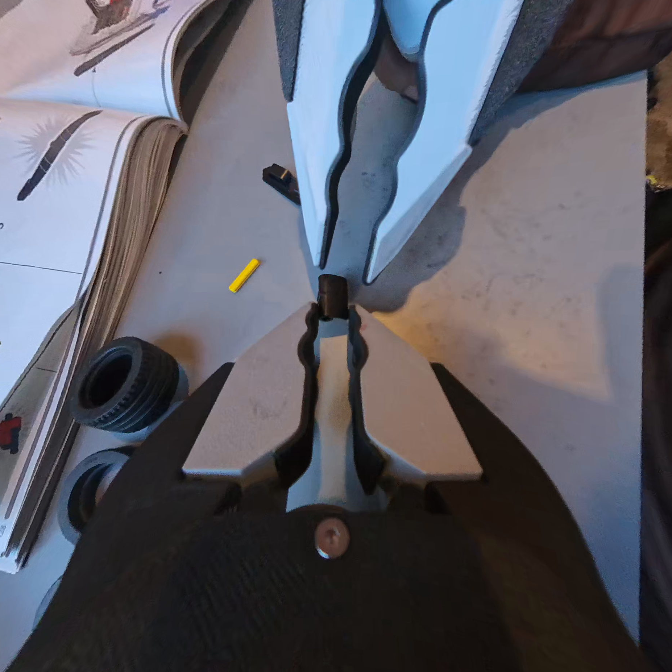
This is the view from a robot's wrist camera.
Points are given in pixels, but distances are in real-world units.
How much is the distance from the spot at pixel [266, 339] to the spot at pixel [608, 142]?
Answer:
Around 0.236 meters.
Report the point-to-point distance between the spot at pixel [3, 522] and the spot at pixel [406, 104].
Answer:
Around 0.320 meters.
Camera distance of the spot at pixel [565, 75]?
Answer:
Around 0.177 meters.
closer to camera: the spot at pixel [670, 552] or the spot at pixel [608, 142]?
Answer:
The spot at pixel [670, 552].
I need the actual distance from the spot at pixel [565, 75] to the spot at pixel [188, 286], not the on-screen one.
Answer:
Around 0.262 meters.
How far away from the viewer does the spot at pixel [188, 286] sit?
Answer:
Around 0.174 meters.
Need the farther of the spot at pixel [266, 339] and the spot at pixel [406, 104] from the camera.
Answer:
The spot at pixel [406, 104].
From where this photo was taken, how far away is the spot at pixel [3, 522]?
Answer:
Around 0.134 meters.
